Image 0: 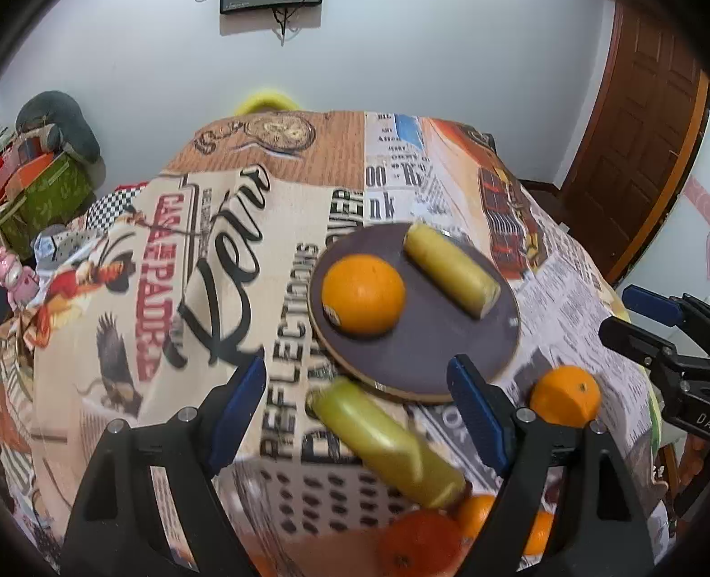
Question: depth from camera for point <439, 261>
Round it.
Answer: About 24 centimetres

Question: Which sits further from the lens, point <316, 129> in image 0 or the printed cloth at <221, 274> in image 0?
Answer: Point <316, 129> in image 0

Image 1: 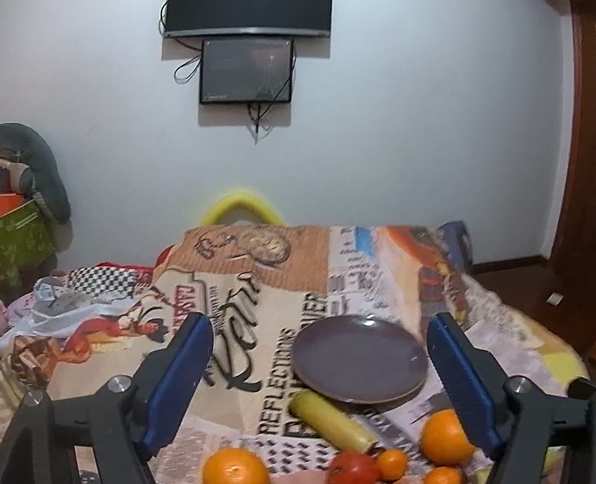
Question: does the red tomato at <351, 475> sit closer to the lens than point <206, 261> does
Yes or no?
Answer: Yes

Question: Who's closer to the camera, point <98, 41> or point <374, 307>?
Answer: Point <374, 307>

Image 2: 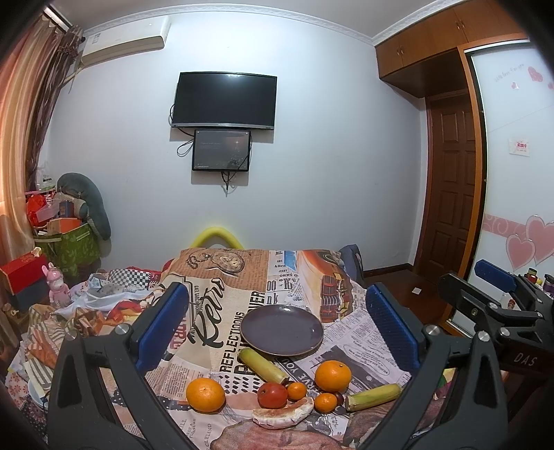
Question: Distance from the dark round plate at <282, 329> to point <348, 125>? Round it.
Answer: About 167 centimetres

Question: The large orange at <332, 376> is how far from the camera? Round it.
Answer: About 28 centimetres

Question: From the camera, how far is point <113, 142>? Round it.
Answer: About 115 centimetres

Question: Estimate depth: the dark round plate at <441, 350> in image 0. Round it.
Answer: About 21 centimetres

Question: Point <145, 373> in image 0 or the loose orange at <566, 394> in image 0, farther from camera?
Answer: Point <145, 373> in image 0

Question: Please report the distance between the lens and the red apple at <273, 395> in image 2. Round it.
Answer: About 24 centimetres

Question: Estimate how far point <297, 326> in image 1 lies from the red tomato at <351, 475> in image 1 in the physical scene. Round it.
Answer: About 30 centimetres

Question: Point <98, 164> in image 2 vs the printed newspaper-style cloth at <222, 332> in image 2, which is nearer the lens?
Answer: The printed newspaper-style cloth at <222, 332> in image 2

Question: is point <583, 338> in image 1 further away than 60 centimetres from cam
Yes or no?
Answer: Yes

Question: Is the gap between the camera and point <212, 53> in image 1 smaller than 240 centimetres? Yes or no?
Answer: Yes

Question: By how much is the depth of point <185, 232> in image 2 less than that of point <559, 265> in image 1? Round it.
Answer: 34 centimetres

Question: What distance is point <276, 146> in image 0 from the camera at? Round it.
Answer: About 38 centimetres

